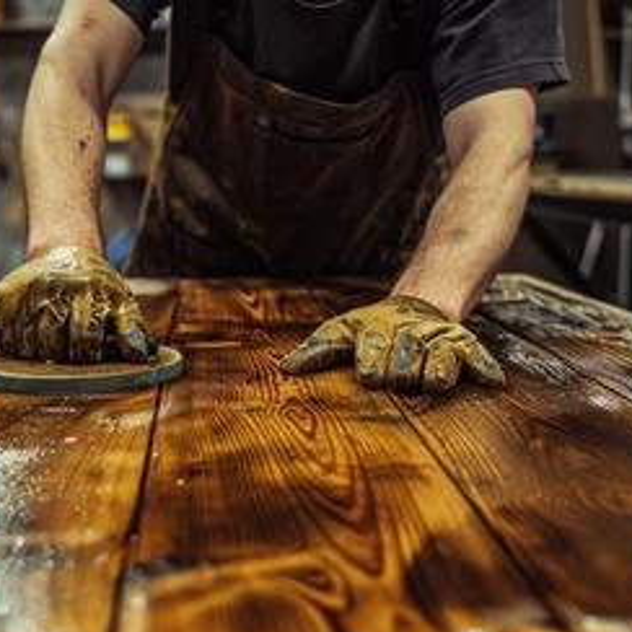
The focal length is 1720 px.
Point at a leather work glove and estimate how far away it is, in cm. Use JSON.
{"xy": [397, 348], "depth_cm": 136.8}
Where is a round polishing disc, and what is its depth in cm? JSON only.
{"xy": [73, 374], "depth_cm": 136.3}
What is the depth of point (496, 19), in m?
1.796
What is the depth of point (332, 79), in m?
2.039
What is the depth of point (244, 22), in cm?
202.9
